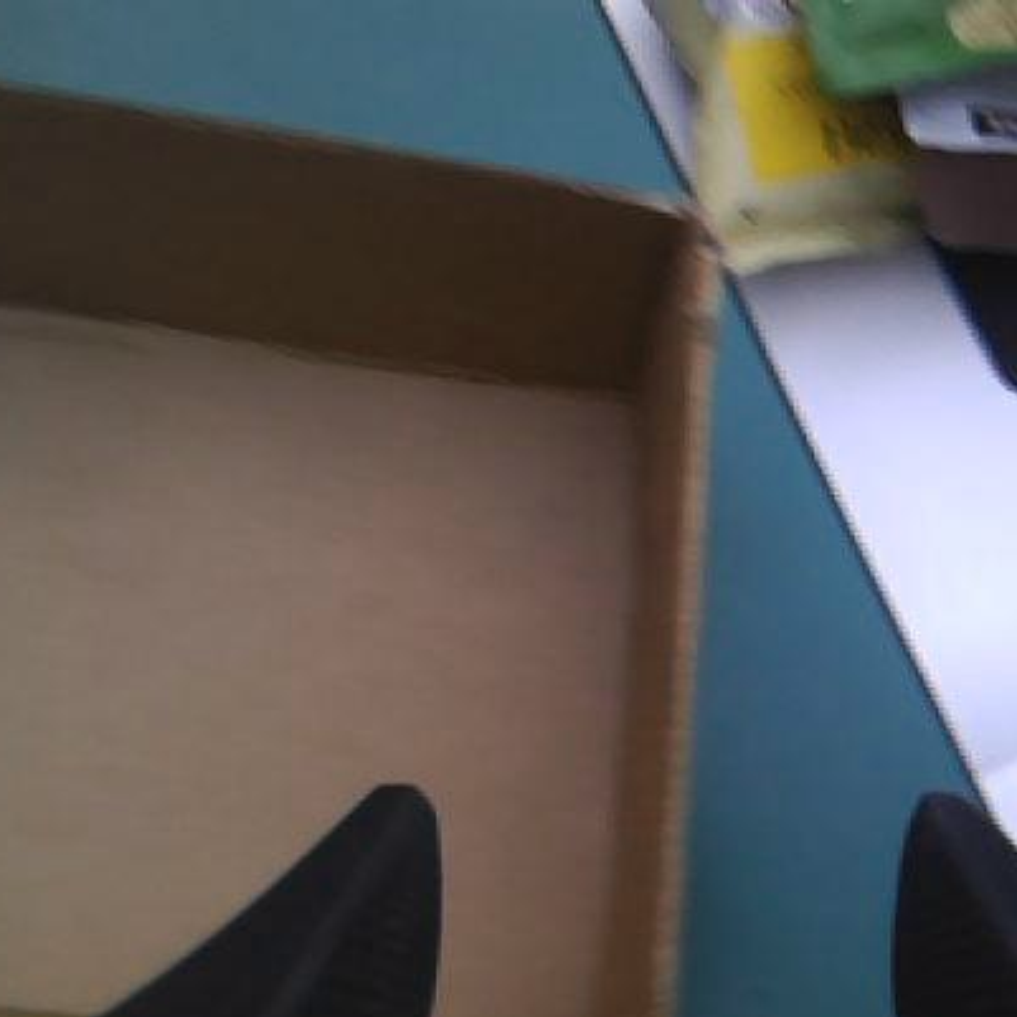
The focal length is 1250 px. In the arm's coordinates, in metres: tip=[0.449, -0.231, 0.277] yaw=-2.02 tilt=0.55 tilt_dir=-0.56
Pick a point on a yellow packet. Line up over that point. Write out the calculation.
Yellow packet: at (782, 138)
Spot straight below the gripper: (599, 818)
Offset right in the picture ~ 0.058 m
Offset up in the picture ~ 0.228 m
Picture right, in the arm's axes = (cos(yaw), sin(yaw)) = (cos(-2.02), sin(-2.02)) = (-0.434, -0.901)
Picture up, in the arm's axes = (-sin(yaw), cos(yaw)) = (0.901, -0.434)
Move = offset right * picture right + offset up * picture up = 0.058 * (-0.434, -0.901) + 0.228 * (0.901, -0.434) = (0.180, -0.151) m
New position = tip + move = (0.449, -0.231) + (0.180, -0.151) = (0.629, -0.382) m
Length of the move = sqrt(0.180**2 + (-0.151)**2) = 0.235 m
Lined up to begin with (within 0.02 m)? 0.235 >= 0.02, so no
